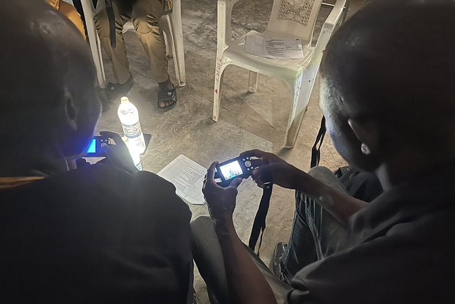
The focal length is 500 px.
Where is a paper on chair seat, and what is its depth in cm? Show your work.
Location: (274, 47)
Edges: (245, 44), (302, 50)
Apparent size = sqrt((302 - 245)^2 + (50 - 44)^2) = 57 px
Physical size ≈ 27.1 cm
Depth = focal length * physical size / apparent size = 500 * 27.1 / 57 = 237.7 cm
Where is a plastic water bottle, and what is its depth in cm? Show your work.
Location: (131, 125)
Edges: (123, 97), (140, 153)
Apparent size = sqrt((140 - 123)^2 + (153 - 97)^2) = 59 px
Physical size ≈ 26.8 cm
Depth = focal length * physical size / apparent size = 500 * 26.8 / 59 = 227.1 cm
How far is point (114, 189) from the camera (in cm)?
113.7
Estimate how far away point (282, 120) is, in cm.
267.8
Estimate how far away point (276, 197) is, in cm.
224.0
